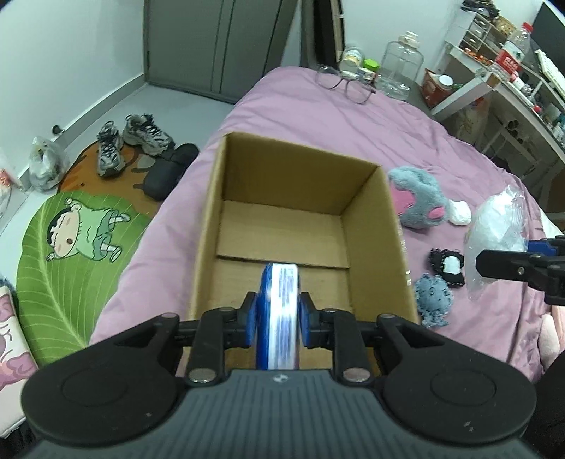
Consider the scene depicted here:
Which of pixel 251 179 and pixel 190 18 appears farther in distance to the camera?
pixel 190 18

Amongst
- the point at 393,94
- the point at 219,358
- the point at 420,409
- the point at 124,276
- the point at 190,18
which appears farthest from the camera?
the point at 190,18

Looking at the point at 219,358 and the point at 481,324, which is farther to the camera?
the point at 481,324

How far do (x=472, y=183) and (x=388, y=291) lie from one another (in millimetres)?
441

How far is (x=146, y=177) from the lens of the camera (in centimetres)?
81.2

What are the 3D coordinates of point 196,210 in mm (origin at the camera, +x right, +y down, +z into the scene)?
(-90, -27, 273)

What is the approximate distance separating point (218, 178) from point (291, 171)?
8.1cm

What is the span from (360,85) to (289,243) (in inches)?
16.90

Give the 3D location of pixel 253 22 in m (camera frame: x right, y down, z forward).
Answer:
(-0.113, -0.923, 0.859)

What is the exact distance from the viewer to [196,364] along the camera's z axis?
0.063m

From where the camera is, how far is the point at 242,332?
96 mm

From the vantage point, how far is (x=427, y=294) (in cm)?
26.6

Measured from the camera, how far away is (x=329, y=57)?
641mm

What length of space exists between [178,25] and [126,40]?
0.276m

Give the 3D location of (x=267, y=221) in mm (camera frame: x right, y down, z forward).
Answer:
(-13, -15, 284)

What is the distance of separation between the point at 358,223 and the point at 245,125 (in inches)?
8.94

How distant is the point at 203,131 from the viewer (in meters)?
1.062

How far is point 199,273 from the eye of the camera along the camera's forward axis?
0.486 ft

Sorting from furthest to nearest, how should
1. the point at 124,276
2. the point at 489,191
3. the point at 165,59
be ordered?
the point at 165,59 > the point at 489,191 > the point at 124,276

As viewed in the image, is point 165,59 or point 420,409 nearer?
point 420,409

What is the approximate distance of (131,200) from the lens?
786mm

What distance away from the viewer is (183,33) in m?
0.949

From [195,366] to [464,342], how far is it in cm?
32.9
